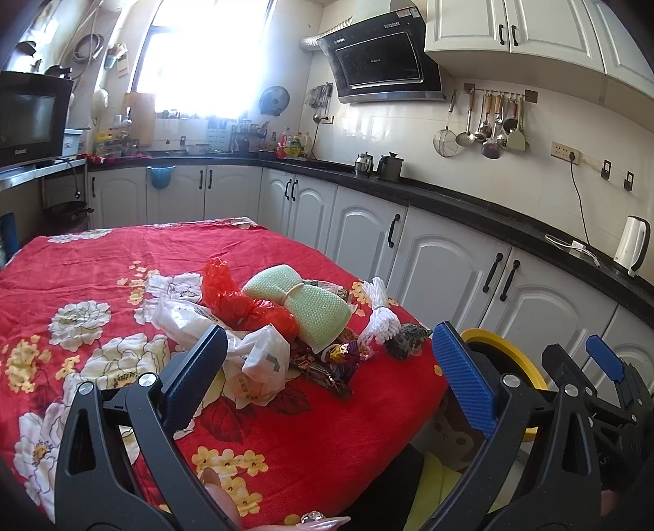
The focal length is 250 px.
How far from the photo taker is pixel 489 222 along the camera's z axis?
23.95 inches

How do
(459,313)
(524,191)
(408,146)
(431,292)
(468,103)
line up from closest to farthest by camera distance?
(459,313) → (431,292) → (524,191) → (468,103) → (408,146)

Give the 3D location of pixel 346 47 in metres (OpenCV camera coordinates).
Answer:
(0.135, -1.470, 1.281)

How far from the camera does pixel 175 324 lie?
0.23 meters

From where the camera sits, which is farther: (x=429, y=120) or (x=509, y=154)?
(x=429, y=120)

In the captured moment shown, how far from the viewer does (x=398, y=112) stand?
1.40m

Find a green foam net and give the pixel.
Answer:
(302, 304)

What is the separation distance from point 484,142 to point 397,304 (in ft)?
3.73

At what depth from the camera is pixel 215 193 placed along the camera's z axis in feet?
5.14

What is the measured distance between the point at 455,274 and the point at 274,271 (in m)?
0.63

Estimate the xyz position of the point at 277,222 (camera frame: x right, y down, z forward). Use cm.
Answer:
(-32.7, -24.8, 162.9)

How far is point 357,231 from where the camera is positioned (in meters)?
1.07

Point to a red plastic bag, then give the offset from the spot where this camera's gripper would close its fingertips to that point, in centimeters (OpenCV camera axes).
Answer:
[241,304], offset (-9.4, 1.4, 13.2)

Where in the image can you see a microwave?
(28, 118)

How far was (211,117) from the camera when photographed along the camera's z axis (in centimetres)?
175.5

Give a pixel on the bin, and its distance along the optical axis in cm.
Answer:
[511, 367], 41.6 cm

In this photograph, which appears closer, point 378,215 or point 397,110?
point 378,215

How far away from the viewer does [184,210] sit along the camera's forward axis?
1461 mm

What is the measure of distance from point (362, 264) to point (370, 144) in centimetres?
102.9

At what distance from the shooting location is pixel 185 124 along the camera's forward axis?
1.65 meters

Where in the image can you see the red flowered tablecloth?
(89, 261)

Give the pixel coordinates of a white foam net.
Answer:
[380,315]

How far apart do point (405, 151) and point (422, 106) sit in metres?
0.32
